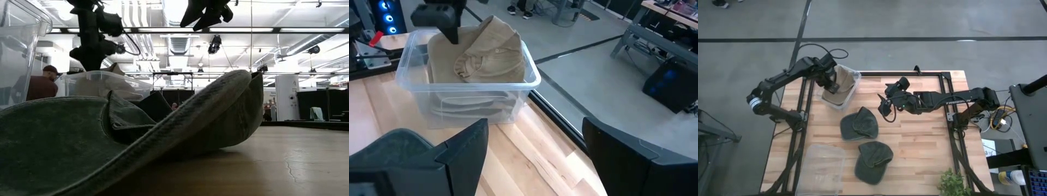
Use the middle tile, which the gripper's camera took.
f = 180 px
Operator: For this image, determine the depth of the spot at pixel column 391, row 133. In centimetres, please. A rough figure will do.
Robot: I'd estimate 34 centimetres.
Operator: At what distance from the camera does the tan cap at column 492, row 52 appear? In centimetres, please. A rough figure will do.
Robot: 39 centimetres or so.
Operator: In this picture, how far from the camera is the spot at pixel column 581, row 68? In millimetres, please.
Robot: That's 2398 millimetres.
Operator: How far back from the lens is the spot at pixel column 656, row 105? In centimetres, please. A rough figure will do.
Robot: Maybe 218 centimetres.
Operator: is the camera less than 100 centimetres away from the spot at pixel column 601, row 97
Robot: Nope.
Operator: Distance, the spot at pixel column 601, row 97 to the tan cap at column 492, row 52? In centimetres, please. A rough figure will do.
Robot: About 193 centimetres, straight-line.
